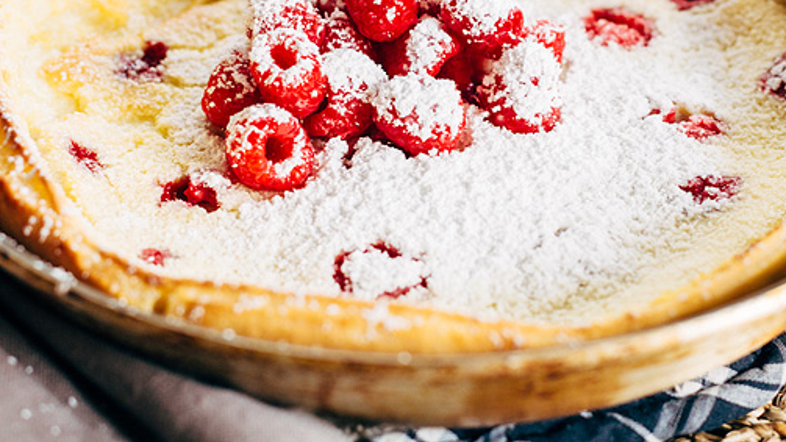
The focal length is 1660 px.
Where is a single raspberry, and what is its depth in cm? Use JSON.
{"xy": [378, 272], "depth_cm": 36.0}
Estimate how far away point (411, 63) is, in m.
0.388
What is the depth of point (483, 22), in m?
0.385
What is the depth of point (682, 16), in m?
0.442
